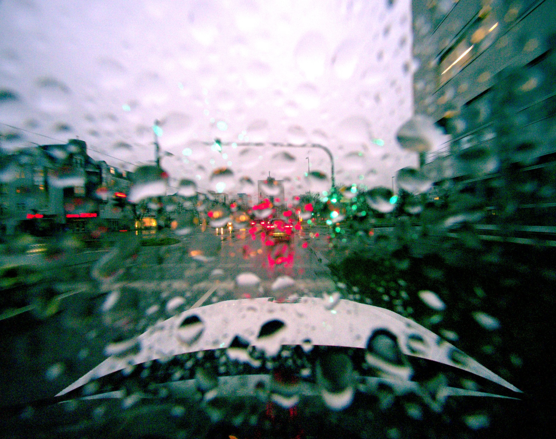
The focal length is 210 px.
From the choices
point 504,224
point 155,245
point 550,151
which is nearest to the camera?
point 550,151

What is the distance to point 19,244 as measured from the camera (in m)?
4.02

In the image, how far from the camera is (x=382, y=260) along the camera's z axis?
20.2 feet

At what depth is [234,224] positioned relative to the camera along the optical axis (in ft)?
144

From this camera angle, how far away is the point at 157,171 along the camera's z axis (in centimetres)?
1437

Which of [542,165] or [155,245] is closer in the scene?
[542,165]

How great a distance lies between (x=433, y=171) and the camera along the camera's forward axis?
13.0 m

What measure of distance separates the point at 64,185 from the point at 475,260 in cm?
6203

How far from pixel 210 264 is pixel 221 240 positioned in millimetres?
40573

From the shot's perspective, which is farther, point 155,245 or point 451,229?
point 155,245

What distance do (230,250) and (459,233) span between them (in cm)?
1208

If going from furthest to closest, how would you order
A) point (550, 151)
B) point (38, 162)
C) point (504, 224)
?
point (38, 162) → point (504, 224) → point (550, 151)

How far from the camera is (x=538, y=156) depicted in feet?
25.5

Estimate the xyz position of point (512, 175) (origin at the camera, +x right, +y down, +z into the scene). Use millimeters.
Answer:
(9392, -1733, 8480)

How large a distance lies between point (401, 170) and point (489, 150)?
6775mm

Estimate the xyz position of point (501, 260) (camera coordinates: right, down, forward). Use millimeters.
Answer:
(5763, 1084, 5456)

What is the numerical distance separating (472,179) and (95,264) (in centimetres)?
1702

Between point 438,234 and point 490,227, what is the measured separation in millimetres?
3060

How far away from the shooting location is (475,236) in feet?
33.2

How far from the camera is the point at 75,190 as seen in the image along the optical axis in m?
43.1

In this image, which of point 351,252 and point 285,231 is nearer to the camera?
point 351,252

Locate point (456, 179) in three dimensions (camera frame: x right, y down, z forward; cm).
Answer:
(964, -212, 1147)

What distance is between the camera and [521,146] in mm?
8183
